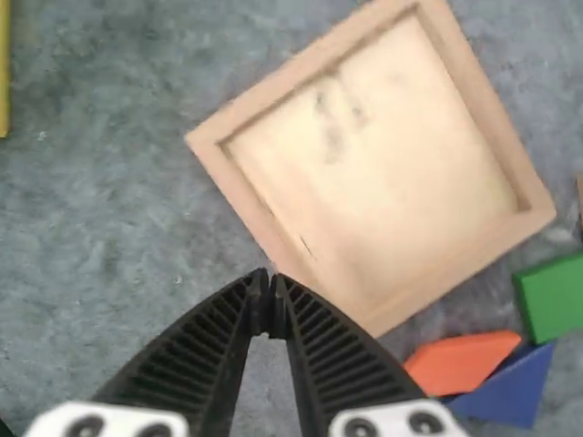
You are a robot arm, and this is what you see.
Do you think the point at (x=91, y=406) or the empty tray at (x=310, y=74) is closer to the camera? -> The point at (x=91, y=406).
Say whether the point at (x=243, y=189) is located less than 10 cm from the camera that shot this. Return a boolean. -> False
Checking: how far is the point at (x=482, y=357) from my camera right now? -> 21 cm.
